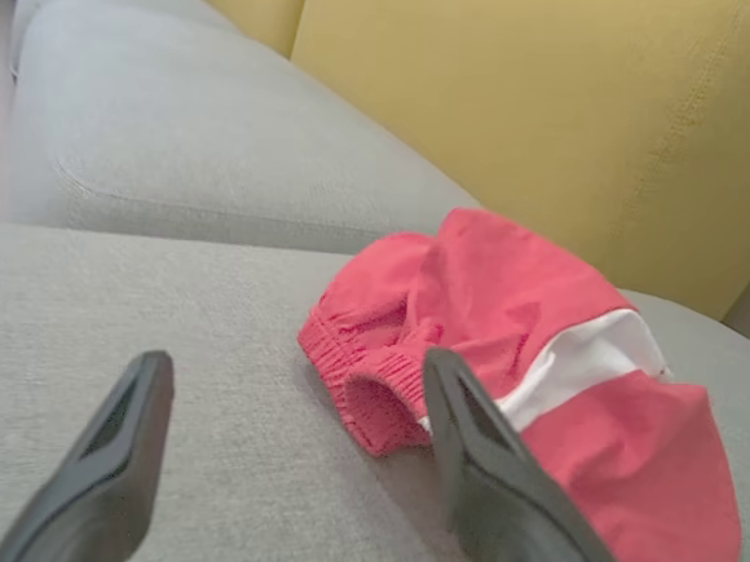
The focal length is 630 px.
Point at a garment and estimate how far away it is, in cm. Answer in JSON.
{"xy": [501, 281], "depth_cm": 24.9}
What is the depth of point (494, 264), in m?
0.252
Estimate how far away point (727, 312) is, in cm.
86.2
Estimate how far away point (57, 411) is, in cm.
22.4
